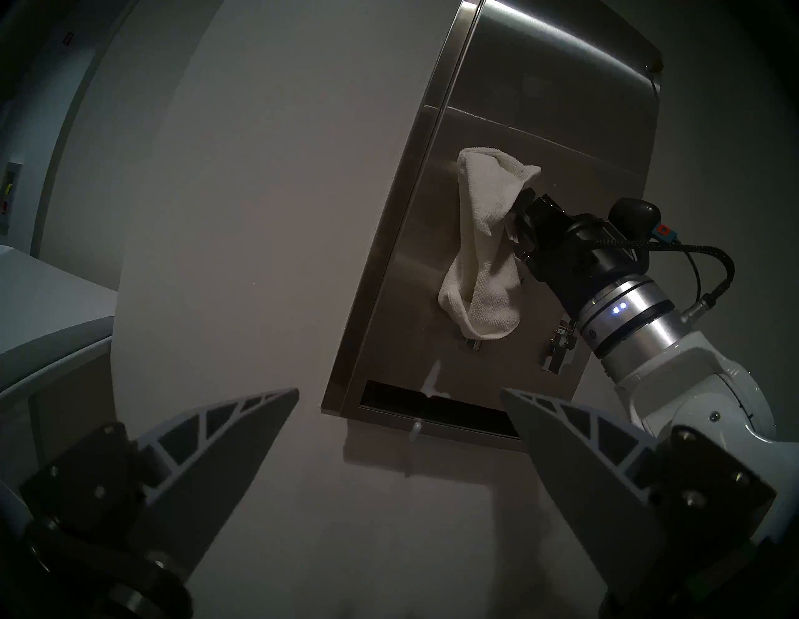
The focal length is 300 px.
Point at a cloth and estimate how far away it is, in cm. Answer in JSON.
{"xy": [480, 251], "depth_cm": 29.5}
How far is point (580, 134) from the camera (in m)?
0.347
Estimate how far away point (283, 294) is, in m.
0.387
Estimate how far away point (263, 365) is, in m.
0.398
